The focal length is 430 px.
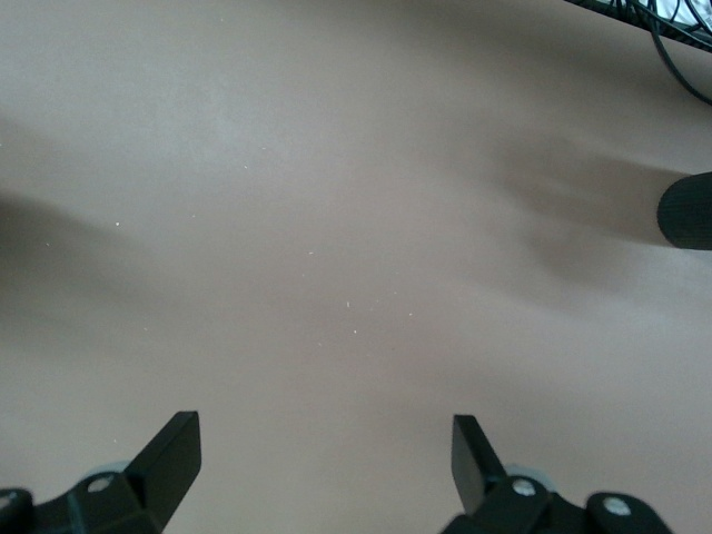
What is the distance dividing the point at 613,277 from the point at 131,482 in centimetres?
60.6

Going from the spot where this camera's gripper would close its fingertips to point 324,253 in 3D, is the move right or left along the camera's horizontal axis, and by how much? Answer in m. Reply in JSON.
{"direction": "left", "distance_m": 0.035}

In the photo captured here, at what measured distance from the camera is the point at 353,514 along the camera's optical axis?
61.0 centimetres

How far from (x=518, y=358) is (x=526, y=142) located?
286 mm

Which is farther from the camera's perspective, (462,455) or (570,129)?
(570,129)

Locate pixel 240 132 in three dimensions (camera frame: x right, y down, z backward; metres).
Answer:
(-0.155, -0.179, -0.564)

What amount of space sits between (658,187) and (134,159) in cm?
69.2

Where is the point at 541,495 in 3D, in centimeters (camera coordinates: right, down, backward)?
(4.3, 5.4, -10.1)

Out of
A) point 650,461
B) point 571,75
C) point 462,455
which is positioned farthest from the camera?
point 650,461

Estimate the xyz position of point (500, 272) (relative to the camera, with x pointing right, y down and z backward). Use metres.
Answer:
(0.188, 0.004, -0.571)

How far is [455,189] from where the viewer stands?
563mm

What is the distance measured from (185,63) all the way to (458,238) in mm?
425

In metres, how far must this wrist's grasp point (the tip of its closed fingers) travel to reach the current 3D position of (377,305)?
0.418

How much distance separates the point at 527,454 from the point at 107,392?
23.47 inches

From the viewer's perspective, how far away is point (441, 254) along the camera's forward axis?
571mm

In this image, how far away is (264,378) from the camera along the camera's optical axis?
59.5 centimetres

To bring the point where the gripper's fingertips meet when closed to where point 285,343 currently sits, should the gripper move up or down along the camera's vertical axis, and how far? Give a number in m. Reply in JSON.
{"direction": "down", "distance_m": 0.042}

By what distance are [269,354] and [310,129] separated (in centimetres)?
30.7

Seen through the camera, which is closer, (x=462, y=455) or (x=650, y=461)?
(x=462, y=455)

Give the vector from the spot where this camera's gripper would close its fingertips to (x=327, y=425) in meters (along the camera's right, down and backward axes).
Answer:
(-0.033, 0.159, -0.435)

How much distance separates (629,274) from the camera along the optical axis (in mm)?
567

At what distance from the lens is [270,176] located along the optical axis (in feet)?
1.865

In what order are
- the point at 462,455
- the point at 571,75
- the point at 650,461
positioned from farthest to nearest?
1. the point at 650,461
2. the point at 571,75
3. the point at 462,455

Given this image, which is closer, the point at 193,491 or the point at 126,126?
the point at 126,126

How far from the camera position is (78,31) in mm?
559

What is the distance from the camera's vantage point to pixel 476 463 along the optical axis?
0.117 metres

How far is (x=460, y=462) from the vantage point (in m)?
0.139
